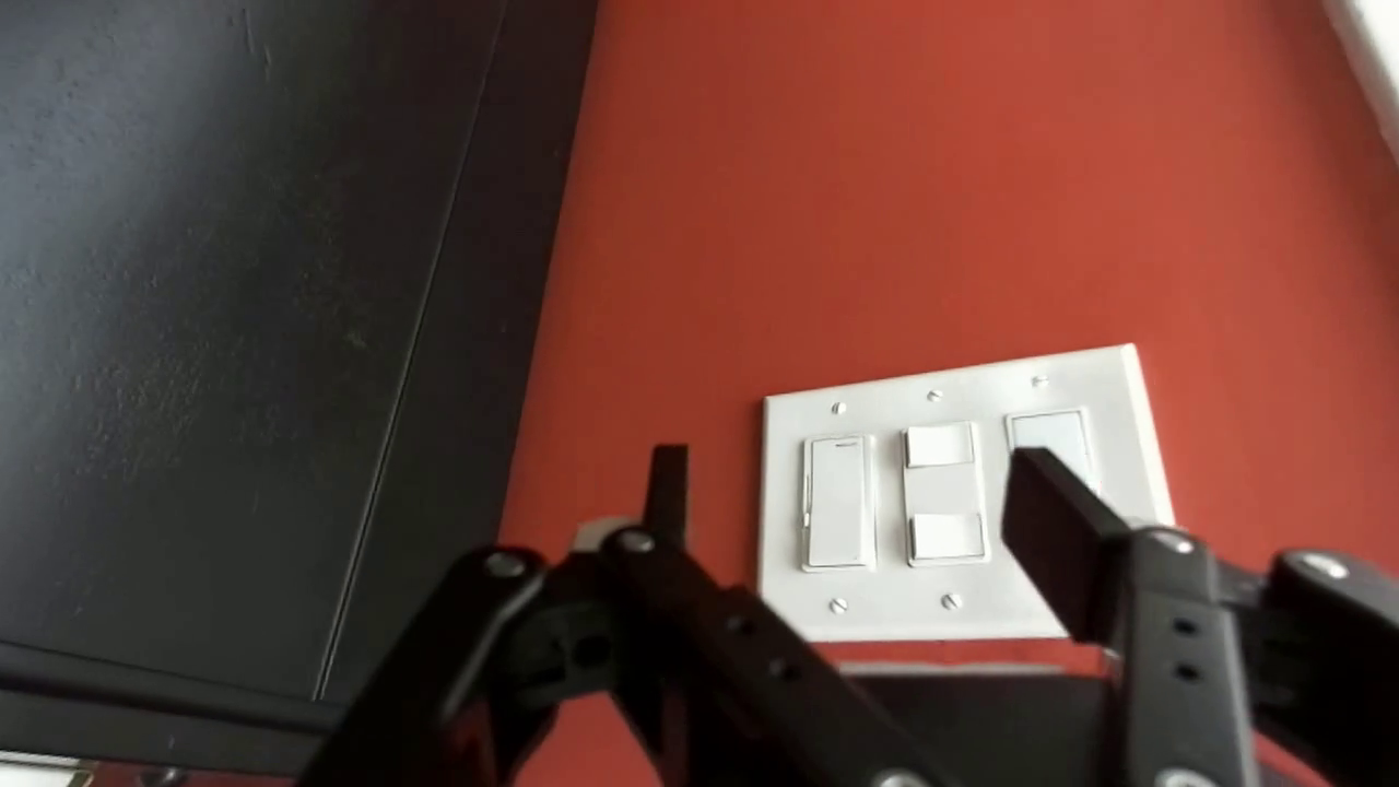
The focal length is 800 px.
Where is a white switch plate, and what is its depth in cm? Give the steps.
Pixel: (890, 595)
Endpoints: (940, 371), (978, 640)
Apparent span = √((978 - 940)² + (640 - 371)²) = 272 px
Physical span ≈ 12.1 cm
Depth = focal length · physical span / apparent span = 800 · 12.1 / 272 = 35.6 cm
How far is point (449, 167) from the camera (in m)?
0.397
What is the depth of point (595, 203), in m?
0.502
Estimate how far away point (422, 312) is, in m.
0.367
